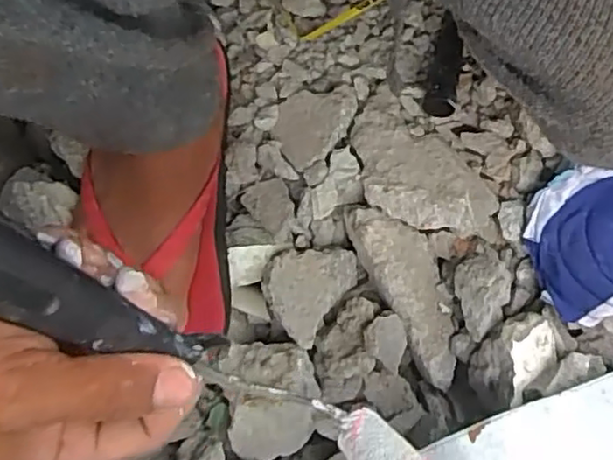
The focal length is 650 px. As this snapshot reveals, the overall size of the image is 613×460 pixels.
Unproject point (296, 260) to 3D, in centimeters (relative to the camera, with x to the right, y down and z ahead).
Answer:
(-0.5, 2.3, 49.4)

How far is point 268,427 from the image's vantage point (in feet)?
1.57

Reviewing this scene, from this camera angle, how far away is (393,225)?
482 millimetres

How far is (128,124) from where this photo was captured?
1.325 ft

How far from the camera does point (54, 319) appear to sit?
227 mm

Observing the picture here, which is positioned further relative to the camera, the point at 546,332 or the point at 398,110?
the point at 398,110

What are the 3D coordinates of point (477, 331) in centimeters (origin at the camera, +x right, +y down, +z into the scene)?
(12.2, 7.1, 44.9)

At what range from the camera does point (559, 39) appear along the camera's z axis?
0.890ft

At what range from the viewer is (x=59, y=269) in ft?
0.74

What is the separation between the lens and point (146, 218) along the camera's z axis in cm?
47.8

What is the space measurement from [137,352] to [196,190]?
0.849ft

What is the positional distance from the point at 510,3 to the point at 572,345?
0.879ft

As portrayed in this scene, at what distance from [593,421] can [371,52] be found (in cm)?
32.5

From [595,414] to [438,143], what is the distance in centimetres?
21.8

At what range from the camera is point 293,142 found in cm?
52.9

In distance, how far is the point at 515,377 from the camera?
43.4 cm

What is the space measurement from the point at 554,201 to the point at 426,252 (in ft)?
0.33

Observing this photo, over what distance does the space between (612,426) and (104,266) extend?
1.081 ft

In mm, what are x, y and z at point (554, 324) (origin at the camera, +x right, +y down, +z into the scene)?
(179, 68, 451)

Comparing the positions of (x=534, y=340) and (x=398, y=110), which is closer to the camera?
(x=534, y=340)
